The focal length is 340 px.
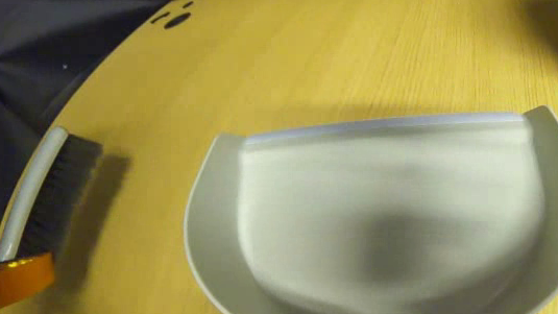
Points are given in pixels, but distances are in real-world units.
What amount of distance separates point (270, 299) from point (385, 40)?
0.262 meters

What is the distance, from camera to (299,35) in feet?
1.078

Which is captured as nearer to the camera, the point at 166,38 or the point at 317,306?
the point at 317,306

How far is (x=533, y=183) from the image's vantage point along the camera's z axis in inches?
5.33

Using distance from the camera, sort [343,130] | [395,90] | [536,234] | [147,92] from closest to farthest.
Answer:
[536,234] < [343,130] < [395,90] < [147,92]

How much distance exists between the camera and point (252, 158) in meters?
0.214

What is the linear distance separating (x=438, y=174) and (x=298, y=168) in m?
0.080

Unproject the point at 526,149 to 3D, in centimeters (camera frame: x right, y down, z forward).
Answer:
(13.1, -0.9, 14.5)

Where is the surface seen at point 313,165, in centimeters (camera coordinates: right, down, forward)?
(2.0, 0.5, 19.3)

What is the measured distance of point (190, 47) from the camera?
0.399m

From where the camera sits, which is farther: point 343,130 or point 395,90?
point 395,90

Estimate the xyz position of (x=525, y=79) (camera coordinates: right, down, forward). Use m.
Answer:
(0.188, -0.080, 0.209)

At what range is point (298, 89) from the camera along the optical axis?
277 mm

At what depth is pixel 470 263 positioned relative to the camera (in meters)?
0.132

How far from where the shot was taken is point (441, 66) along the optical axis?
0.243 m

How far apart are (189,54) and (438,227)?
358 mm

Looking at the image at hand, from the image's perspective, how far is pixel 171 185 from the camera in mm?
266

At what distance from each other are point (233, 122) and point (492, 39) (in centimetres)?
24.8

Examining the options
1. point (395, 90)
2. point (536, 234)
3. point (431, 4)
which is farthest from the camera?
point (431, 4)

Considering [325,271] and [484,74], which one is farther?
[484,74]

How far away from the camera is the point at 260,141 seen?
0.695ft

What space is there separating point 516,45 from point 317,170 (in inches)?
9.09

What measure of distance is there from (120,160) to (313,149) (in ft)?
0.718
